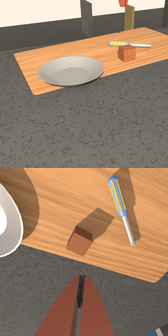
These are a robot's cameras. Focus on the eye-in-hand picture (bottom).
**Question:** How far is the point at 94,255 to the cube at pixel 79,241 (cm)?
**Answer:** Roughly 7.2 cm.

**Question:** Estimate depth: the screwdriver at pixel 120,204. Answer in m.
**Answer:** Approximately 0.184 m.

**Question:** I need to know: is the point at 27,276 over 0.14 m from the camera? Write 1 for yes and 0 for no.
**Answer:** 1

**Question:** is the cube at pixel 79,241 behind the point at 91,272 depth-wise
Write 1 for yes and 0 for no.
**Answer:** 0

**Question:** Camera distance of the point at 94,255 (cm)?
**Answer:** The depth is 26.1 cm.

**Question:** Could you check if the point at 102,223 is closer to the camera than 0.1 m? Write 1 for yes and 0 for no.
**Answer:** 0

